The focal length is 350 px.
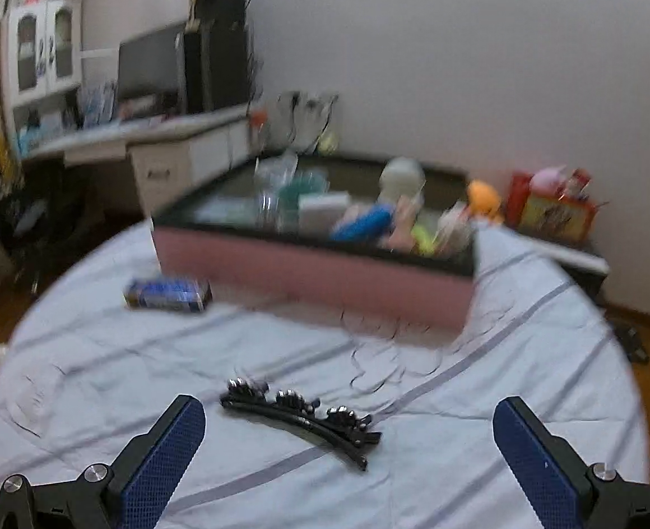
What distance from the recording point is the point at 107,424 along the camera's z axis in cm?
16.7

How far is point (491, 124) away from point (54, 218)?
2.045 metres

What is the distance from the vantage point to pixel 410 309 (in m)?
0.237

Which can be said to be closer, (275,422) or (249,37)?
(275,422)

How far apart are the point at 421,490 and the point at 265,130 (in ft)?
4.711

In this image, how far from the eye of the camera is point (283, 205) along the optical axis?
0.347 meters

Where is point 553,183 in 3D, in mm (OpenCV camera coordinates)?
(805, -314, 1015)

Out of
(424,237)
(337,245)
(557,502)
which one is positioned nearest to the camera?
(557,502)

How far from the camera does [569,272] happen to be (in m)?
0.954

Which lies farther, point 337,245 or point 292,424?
point 337,245

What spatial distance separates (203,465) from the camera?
153 millimetres

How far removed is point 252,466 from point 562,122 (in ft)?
4.750

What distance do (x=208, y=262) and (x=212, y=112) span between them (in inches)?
43.65

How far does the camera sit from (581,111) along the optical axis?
96.6cm

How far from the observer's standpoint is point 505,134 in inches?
44.97

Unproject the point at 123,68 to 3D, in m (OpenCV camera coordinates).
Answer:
(-1.034, -1.028, 1.338)

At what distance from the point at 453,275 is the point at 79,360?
28.0 centimetres

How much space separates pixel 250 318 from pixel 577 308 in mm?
293

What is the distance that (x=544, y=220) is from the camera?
105.0 centimetres

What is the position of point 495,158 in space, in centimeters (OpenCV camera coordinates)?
(66.2, -43.5, 120.5)

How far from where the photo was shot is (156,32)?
120.2 centimetres

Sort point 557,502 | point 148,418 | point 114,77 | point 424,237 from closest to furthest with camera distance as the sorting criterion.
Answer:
point 557,502
point 148,418
point 424,237
point 114,77

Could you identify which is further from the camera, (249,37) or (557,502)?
(249,37)
